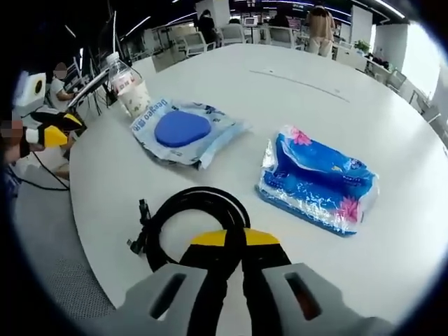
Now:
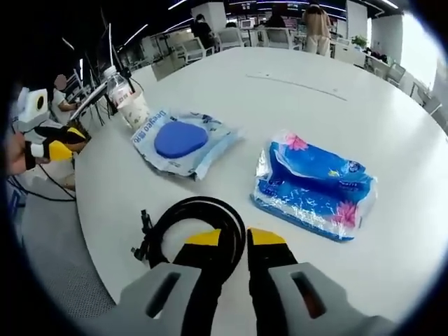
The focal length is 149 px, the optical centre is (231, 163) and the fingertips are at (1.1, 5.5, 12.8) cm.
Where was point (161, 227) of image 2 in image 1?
[160, 219]
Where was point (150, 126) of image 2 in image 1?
[150, 114]
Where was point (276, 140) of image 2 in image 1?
[283, 133]
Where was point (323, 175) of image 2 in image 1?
[327, 169]
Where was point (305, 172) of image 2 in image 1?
[310, 165]
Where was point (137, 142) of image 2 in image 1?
[136, 130]
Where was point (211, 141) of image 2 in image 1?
[215, 131]
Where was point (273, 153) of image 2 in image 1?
[280, 145]
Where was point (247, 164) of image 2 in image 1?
[252, 156]
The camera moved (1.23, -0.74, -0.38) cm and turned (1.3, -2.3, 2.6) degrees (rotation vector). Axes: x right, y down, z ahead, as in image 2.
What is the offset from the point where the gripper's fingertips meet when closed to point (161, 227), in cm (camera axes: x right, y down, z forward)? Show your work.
Same point in image 1: (160, 219)
Lens distortion: too large to triangulate
Estimated depth: about 14.4 cm
Right of the camera: about -8.0 cm
Down from the camera: about 7.3 cm
Offset = (right, down, depth) - fingertips = (-8.0, 7.3, 14.4) - (1.1, 5.5, 12.8) = (-9.1, 1.8, 1.6) cm
Between the fingers? no
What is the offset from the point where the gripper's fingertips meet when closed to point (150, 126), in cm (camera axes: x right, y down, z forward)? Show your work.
Same point in image 1: (150, 114)
Lens distortion: too large to triangulate
Estimated depth: about 26.6 cm
Right of the camera: about -16.7 cm
Down from the camera: about -7.7 cm
Offset = (right, down, depth) - fingertips = (-16.7, -7.7, 26.6) - (1.1, 5.5, 12.8) = (-17.8, -13.2, 13.8) cm
Between the fingers? no
